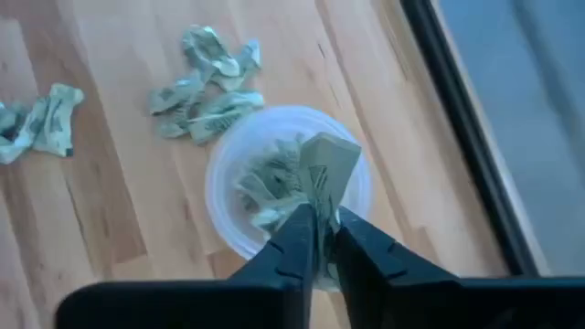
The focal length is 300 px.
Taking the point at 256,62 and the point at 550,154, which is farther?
the point at 550,154

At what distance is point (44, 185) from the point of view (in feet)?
0.795

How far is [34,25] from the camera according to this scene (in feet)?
0.847

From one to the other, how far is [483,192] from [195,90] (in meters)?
0.302

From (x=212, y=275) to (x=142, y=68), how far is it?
0.641 feet

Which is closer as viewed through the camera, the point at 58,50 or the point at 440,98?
the point at 58,50

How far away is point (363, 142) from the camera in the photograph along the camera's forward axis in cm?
29.5

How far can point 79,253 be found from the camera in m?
0.240

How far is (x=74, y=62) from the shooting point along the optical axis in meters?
0.260

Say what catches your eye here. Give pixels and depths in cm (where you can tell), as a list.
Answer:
- clear round plastic cup [228,215]
- pale green paper packet [325,166]: 10.2 cm

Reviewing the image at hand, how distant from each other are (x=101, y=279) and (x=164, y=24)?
23.2 cm

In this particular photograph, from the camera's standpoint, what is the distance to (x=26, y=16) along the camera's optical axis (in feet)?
0.847

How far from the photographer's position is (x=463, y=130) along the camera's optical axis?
312mm

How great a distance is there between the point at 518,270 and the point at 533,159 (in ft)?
4.028

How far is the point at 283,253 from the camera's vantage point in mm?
69

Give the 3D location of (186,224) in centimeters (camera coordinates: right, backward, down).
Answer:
(-9.7, -25.8, 5.1)

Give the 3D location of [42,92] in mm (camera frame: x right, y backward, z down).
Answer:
(-219, -252, -62)

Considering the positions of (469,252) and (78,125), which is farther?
(469,252)
